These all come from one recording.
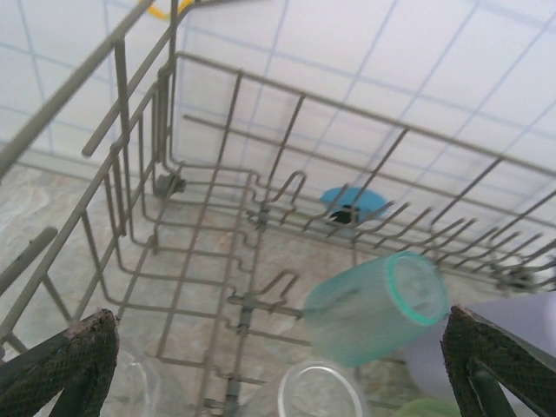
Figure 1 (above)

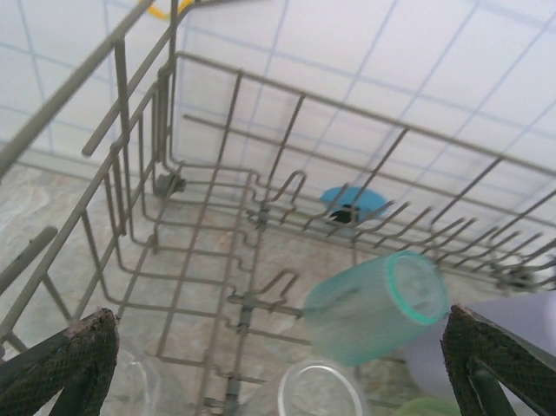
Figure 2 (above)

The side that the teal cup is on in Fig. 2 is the right.
